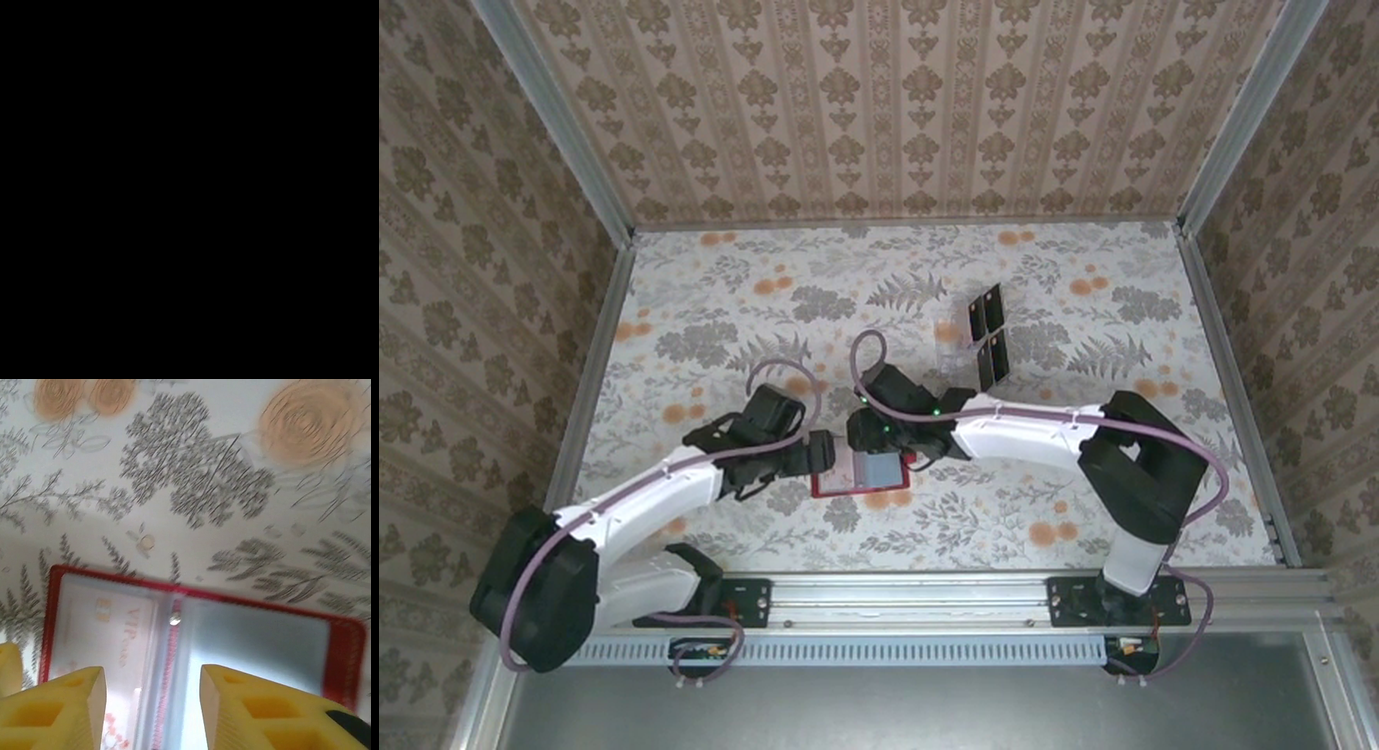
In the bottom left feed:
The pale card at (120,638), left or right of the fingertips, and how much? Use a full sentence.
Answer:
Seen from the wrist camera, the pale card at (120,638) is offset from the fingertips by 1.6 centimetres to the left.
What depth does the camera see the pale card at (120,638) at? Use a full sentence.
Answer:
The scene depth at the pale card at (120,638) is 15.4 centimetres.
